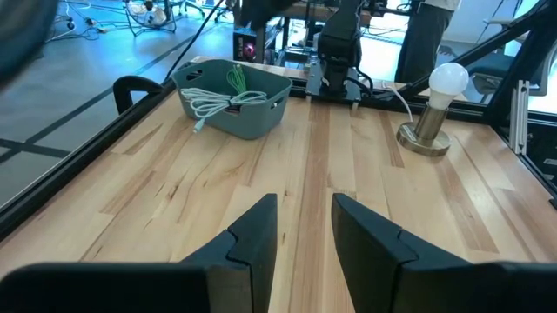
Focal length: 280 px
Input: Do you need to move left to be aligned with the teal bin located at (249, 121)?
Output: yes
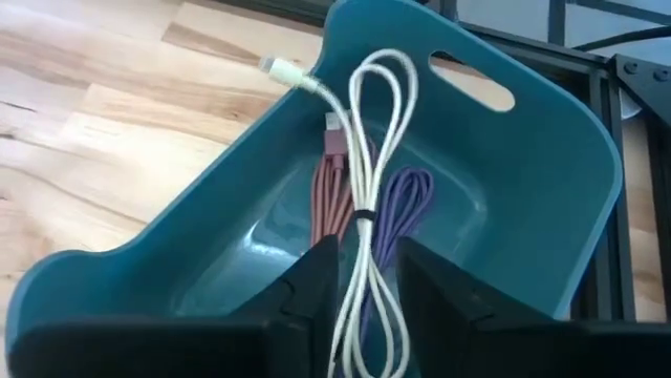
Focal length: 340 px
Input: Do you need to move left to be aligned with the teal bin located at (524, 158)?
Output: no
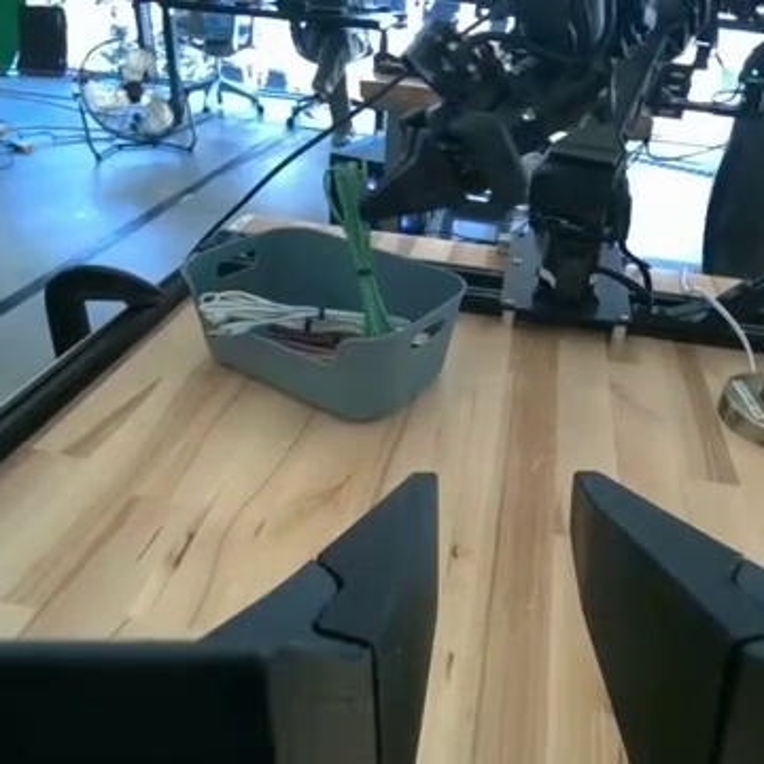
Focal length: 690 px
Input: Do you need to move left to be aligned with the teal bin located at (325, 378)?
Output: yes
